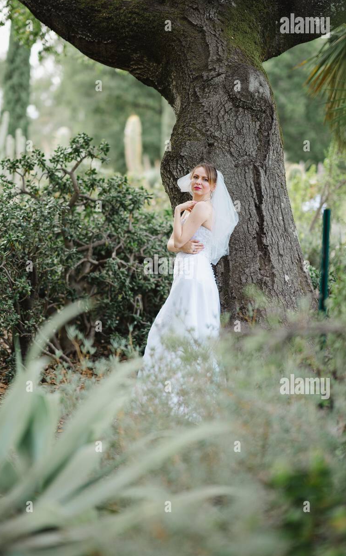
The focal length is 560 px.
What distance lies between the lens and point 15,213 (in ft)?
20.3

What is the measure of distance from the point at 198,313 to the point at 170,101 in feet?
7.90

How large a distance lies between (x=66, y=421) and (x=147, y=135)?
26036 mm

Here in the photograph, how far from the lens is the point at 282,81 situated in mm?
26731

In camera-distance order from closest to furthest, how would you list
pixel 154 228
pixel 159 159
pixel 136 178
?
pixel 154 228, pixel 136 178, pixel 159 159

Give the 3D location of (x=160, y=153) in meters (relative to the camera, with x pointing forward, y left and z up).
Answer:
(28.43, 0.63, 6.27)

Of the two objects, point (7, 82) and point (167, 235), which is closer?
point (167, 235)

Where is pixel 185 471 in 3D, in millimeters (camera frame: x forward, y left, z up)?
(2543, -55, -884)

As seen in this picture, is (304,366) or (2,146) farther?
(2,146)

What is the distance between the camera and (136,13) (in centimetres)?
583

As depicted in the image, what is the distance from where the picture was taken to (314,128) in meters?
27.3

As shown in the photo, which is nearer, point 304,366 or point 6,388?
point 304,366

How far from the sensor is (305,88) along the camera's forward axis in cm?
663

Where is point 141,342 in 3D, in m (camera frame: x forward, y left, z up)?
(7.00, 0.40, -0.81)

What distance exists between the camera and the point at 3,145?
51.0 ft

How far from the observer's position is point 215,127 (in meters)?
5.43

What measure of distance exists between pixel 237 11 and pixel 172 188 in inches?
78.4

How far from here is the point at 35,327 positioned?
6311 mm

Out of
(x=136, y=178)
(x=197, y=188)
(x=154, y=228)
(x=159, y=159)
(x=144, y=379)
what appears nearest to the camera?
(x=144, y=379)

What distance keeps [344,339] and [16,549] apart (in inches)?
87.9

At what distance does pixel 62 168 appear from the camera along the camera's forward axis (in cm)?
690

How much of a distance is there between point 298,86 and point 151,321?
892 inches

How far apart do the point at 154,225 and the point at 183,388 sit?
4.48 m
